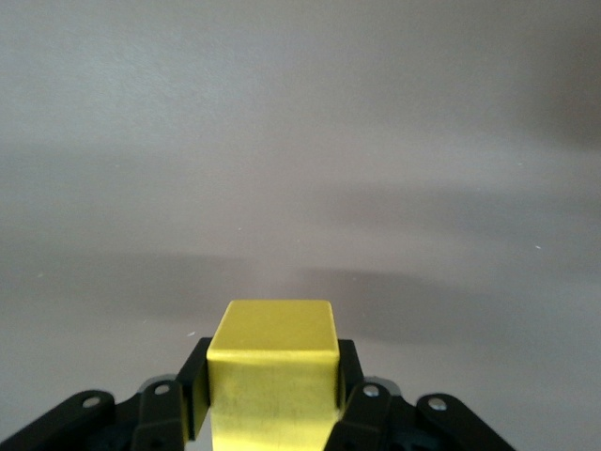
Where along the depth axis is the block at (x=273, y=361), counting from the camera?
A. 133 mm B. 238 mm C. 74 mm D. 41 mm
A

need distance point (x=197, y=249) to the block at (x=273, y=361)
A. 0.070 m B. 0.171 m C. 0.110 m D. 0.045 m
B

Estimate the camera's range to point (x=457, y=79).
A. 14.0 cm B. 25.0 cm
B

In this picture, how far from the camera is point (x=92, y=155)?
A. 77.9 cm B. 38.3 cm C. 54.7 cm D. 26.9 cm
D

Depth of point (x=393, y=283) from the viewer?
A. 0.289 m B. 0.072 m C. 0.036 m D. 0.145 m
A

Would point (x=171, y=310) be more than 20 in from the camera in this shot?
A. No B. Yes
A

